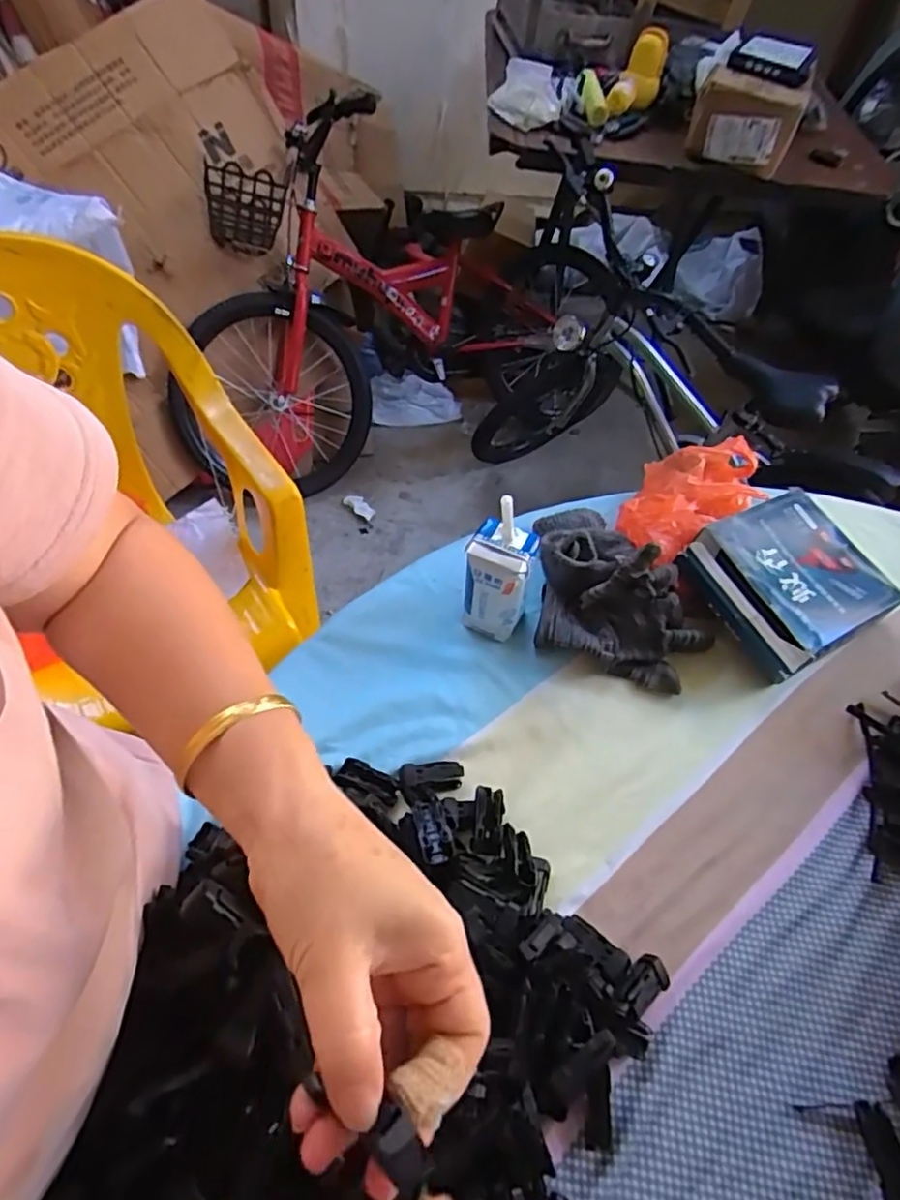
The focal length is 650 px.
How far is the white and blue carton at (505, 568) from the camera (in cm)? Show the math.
Opposite edges: (510, 496), (479, 634)
Physical span ≈ 11.7 cm
Span in the image = √((510 − 479)² + (634 − 496)²) = 141 px
Depth = focal length × physical span / span in the image = 650 × 11.7 / 141 = 53.9 cm
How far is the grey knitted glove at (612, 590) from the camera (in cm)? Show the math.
Opposite edges: (537, 521), (679, 693)
Physical span ≈ 19.4 cm
Span in the image = √((679 − 537)² + (693 − 521)²) = 223 px
Depth = focal length × physical span / span in the image = 650 × 19.4 / 223 = 56.5 cm
